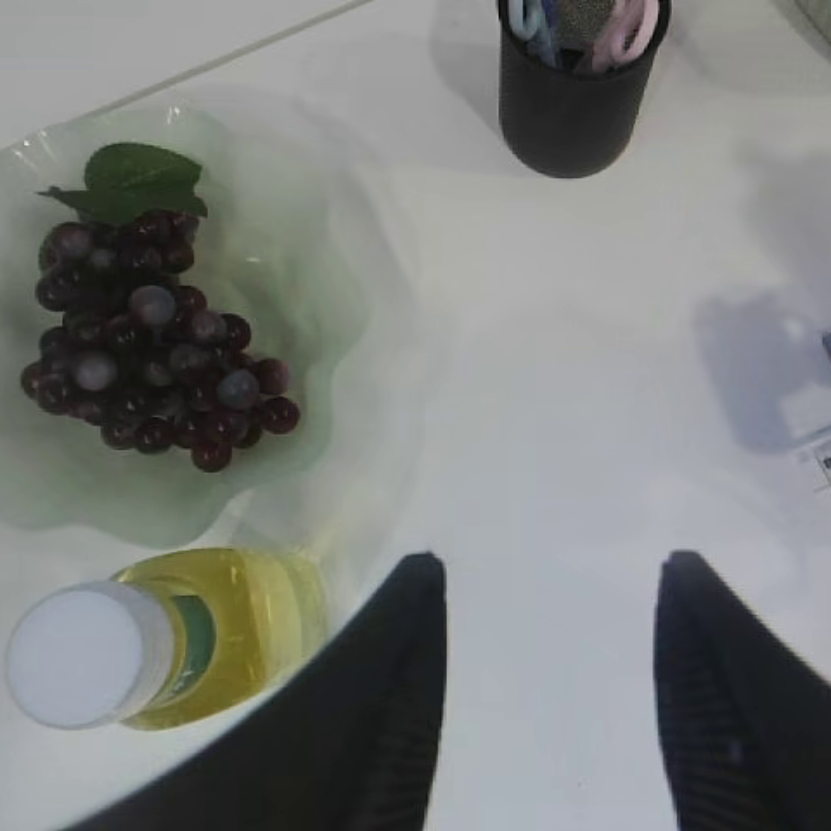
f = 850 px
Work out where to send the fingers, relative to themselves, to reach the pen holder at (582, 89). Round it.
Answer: 2 cm right, then 6 cm up, then 33 cm forward
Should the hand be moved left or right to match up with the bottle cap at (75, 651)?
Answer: Left
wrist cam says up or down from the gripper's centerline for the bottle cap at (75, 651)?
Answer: Down
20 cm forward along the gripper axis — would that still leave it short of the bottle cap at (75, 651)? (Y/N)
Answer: N
